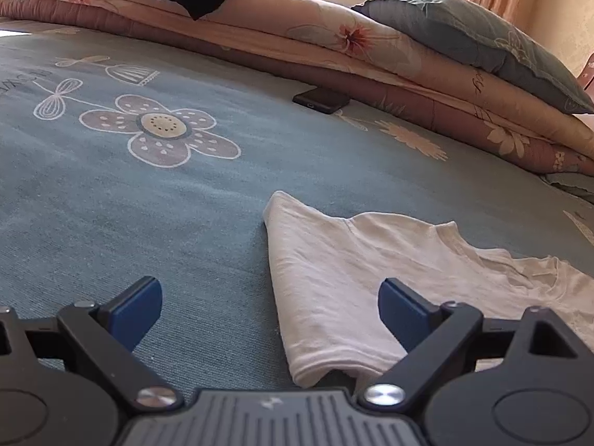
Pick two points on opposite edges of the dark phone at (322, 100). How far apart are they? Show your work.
Real size ≈ 8.6 cm
Endpoints: (301, 93), (343, 107)
Size in the image = √((343 - 301)² + (107 - 93)²) = 44 px
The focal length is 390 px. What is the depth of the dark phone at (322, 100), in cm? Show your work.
Depth = focal length × real size / size in the image = 390 × 8.6 / 44 = 76.2 cm
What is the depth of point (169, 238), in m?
0.250
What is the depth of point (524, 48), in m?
0.788
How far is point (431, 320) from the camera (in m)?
0.106
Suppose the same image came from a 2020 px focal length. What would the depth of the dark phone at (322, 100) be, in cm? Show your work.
Depth = focal length × real size / size in the image = 2020 × 8.6 / 44 = 394.8 cm
